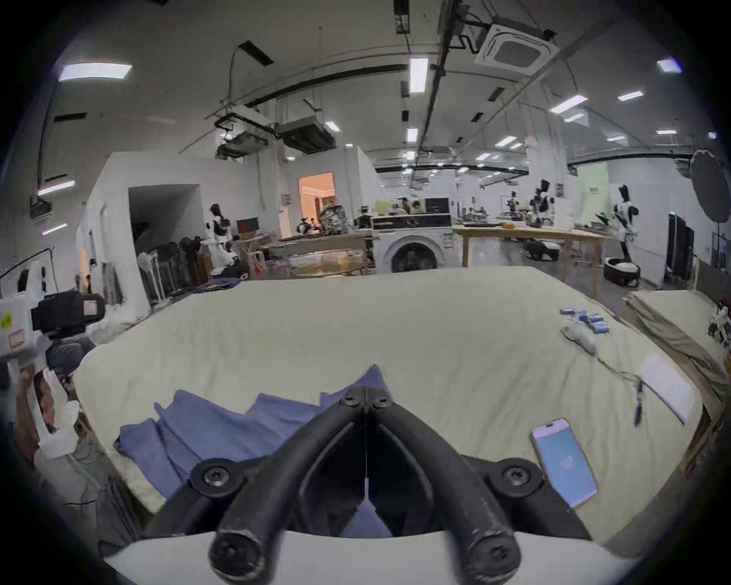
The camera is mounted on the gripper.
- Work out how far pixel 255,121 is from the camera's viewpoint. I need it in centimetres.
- around 329 centimetres
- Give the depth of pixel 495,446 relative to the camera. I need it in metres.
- around 0.22 metres
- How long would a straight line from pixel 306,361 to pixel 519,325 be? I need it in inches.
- around 22 inches
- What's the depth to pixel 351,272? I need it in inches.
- around 73 inches
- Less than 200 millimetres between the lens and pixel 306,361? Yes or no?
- no
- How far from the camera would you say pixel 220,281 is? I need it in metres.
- around 1.16 metres
